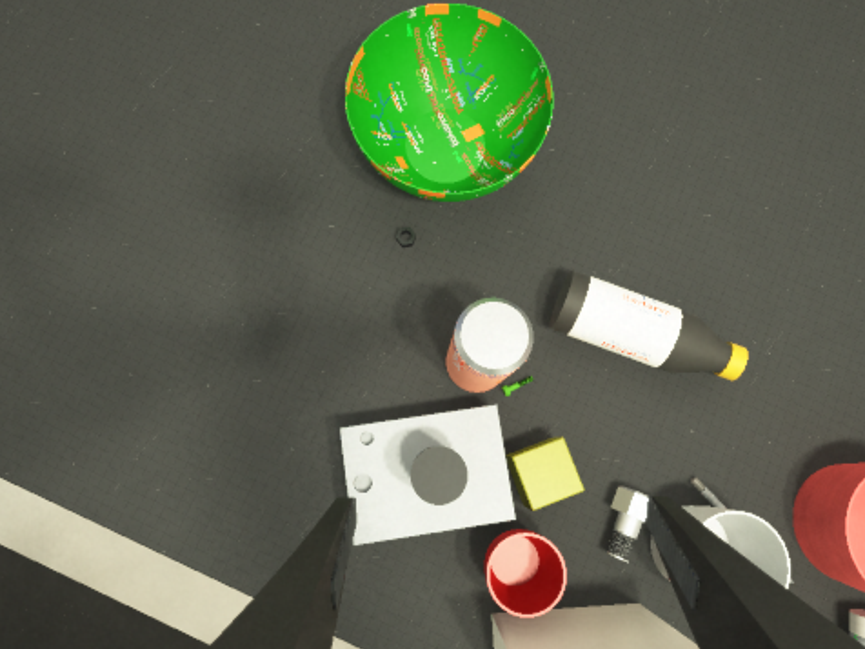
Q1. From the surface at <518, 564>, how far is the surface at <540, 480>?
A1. approximately 3.1 inches

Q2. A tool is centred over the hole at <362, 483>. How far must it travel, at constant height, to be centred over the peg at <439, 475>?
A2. approximately 2.3 inches

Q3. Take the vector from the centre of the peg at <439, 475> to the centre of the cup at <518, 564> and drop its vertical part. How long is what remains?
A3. approximately 3.9 inches

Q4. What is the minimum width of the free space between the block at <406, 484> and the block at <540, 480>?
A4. approximately 0.2 inches

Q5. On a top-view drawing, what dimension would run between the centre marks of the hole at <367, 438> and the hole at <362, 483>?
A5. approximately 1.4 inches

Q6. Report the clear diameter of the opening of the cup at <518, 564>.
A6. approximately 2.2 inches

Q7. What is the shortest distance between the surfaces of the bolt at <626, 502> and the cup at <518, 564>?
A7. approximately 1.9 inches

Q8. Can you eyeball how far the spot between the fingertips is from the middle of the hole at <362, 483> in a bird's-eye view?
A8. approximately 2.5 inches

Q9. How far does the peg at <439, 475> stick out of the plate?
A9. approximately 2.2 inches

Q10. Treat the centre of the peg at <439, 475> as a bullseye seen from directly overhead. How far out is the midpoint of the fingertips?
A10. approximately 0.3 inches

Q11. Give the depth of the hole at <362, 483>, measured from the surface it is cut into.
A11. approximately 0.4 inches

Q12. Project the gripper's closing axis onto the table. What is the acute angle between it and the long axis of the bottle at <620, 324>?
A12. approximately 21°

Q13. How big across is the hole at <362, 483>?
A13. approximately 0.6 inches

